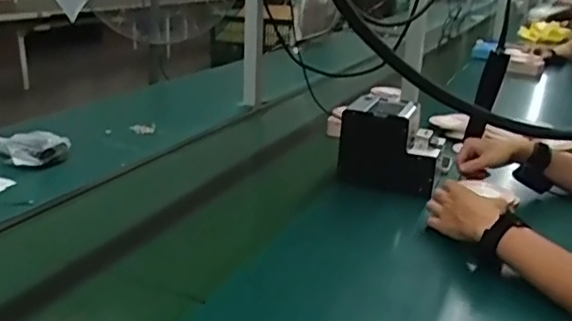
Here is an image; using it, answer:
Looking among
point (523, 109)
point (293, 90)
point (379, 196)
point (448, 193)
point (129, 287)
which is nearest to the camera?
point (129, 287)

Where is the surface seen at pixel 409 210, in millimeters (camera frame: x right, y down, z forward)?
(211, 86, 1032)

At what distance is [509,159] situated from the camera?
1.139m

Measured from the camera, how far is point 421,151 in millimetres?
1073

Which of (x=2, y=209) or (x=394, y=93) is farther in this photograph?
(x=394, y=93)

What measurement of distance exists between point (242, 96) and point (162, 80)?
916mm

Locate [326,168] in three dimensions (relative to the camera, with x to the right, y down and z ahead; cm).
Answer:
(7.6, 1.5, 112.1)

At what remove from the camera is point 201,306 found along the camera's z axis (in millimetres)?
771

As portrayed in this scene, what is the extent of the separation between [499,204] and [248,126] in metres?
0.791

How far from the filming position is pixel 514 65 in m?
2.237

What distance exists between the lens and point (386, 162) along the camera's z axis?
3.540 feet

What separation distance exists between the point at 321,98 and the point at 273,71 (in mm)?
374

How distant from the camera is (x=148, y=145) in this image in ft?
4.403

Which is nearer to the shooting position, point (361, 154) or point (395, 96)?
point (361, 154)

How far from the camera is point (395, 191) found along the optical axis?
107.7 cm

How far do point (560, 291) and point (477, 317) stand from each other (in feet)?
0.384

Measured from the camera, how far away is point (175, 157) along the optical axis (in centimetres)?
134.0

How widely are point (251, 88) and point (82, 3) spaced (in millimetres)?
652

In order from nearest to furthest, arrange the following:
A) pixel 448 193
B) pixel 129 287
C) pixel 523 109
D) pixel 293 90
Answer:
1. pixel 129 287
2. pixel 448 193
3. pixel 293 90
4. pixel 523 109

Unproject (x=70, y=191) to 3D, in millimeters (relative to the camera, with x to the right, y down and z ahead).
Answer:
(-404, 57, 1113)

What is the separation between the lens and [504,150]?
1125 millimetres

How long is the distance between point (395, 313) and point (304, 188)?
1.182 feet

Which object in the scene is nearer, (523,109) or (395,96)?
(395,96)
